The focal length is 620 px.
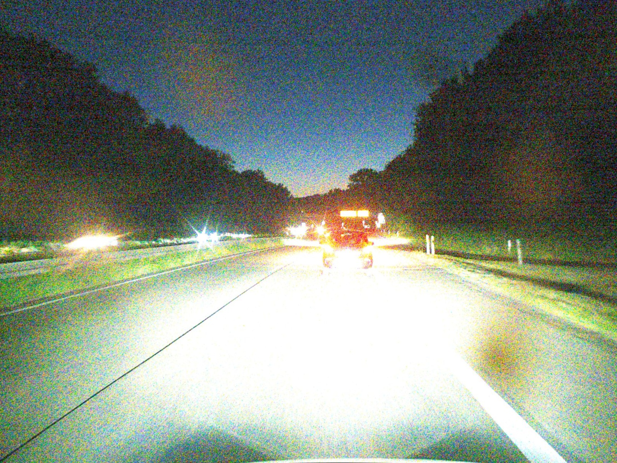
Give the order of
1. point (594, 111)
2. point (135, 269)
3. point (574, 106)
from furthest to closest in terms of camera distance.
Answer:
point (574, 106), point (594, 111), point (135, 269)

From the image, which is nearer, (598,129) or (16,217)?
(598,129)

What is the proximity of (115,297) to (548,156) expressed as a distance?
34682 millimetres

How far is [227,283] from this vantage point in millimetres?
17570

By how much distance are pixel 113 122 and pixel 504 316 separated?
5319cm

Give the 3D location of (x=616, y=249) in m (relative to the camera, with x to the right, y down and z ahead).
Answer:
(17.82, 0.97, 35.23)

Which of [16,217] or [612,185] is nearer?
[612,185]

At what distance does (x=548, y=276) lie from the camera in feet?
73.3

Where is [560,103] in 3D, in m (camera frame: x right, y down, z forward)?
(16.48, -7.96, 40.00)

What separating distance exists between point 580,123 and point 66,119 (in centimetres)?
3951

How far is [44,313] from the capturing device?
37.6 ft

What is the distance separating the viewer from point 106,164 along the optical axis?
2342 inches

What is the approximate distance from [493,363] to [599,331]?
3.56 metres

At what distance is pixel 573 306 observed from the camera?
11605 mm

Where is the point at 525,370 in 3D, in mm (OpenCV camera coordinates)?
(2449, 1497, 6920)

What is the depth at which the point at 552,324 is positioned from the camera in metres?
10.3

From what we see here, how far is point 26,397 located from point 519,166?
137 feet

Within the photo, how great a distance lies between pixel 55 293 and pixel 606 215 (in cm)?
3297

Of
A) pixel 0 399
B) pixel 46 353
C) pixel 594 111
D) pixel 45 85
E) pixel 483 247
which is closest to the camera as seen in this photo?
pixel 0 399

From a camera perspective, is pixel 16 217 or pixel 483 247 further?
pixel 16 217

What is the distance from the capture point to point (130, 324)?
398 inches

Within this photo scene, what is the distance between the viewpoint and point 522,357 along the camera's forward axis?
756 centimetres

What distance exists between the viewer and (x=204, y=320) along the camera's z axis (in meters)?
10.5
